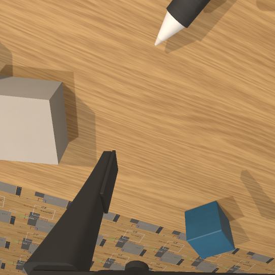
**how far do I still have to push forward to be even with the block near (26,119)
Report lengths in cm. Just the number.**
8.2

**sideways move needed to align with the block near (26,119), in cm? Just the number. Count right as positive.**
-11.4

